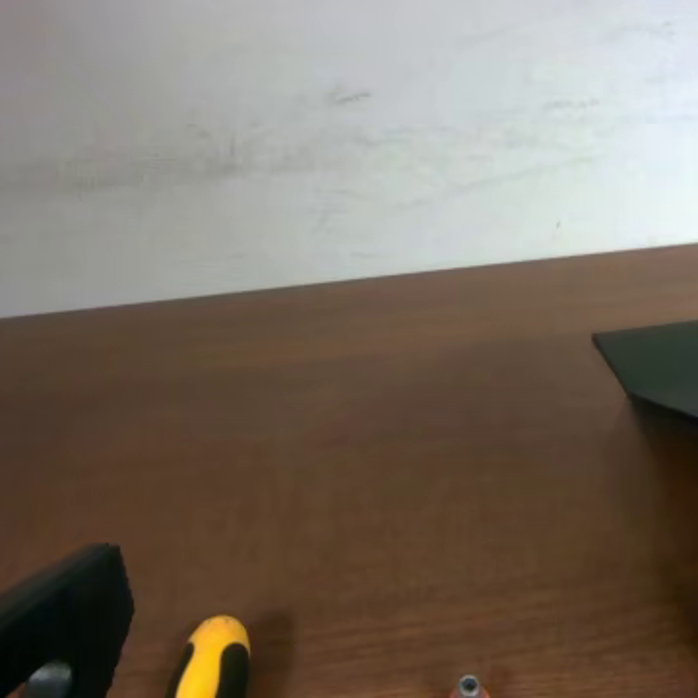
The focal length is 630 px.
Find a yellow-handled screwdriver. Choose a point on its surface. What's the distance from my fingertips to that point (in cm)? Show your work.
Where the fingertips would meet: at (424, 573), depth ~ 9.5 cm
Yellow-handled screwdriver: at (220, 650), depth ~ 24.4 cm
Forward = object depth - fingertip depth = 24.4 - 9.5 = 14.9 cm
Right of the fingertips ~ -8.1 cm
Down from the fingertips ~ 8.3 cm
Straight-line distance = sqrt(forward**2 + right**2 + down**2) = sqrt(14.9**2 + (-8.1)**2 + 8.3**2) = 18.9 cm
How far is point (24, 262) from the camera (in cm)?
60.4
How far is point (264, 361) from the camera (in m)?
0.506
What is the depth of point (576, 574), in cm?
29.9
